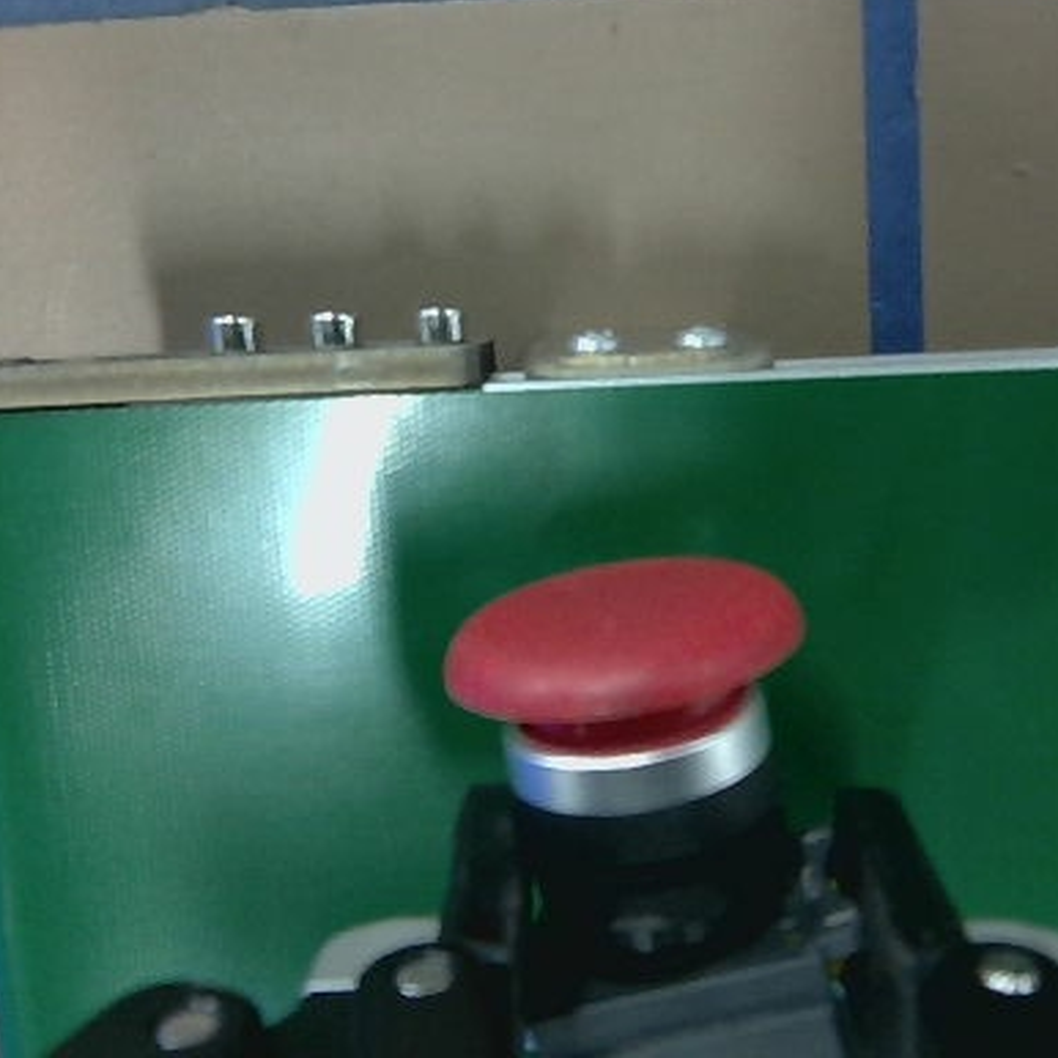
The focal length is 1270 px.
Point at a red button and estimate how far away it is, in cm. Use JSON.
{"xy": [634, 640], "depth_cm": 14.4}
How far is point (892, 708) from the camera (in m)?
0.18
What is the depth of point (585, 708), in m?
0.14
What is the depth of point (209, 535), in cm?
17.4
